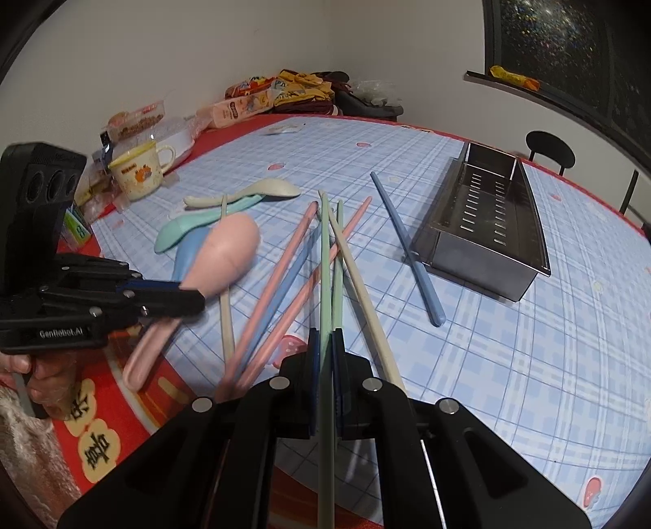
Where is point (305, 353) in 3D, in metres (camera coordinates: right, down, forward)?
(-0.008, 0.034, 0.101)

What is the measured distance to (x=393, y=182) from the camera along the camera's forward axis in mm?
287

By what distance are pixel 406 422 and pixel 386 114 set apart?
3.828ft

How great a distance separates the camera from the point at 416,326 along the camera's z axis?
0.495ft

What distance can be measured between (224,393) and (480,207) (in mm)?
304

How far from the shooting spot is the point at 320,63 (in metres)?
1.02

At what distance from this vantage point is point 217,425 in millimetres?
63

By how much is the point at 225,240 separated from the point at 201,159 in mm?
400

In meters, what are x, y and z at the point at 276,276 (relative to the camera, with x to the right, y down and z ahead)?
(-0.036, 0.004, 0.187)

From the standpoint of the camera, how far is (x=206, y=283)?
15.0 cm

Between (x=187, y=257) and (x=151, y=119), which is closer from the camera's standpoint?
(x=187, y=257)

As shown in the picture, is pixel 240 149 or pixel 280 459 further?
pixel 240 149

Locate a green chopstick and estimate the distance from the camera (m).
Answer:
[325,260], 0.169 m

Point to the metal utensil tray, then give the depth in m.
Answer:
(488, 227), 0.216 m

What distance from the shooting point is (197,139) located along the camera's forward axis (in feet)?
1.96

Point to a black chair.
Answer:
[549, 150]

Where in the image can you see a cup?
[138,171]

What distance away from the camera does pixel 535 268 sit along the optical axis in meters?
0.12

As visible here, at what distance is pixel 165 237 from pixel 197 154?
35.9 centimetres

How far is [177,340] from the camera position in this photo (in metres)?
0.15

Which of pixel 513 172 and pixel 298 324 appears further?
pixel 513 172

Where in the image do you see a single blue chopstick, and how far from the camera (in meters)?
(411, 256), 0.191 meters
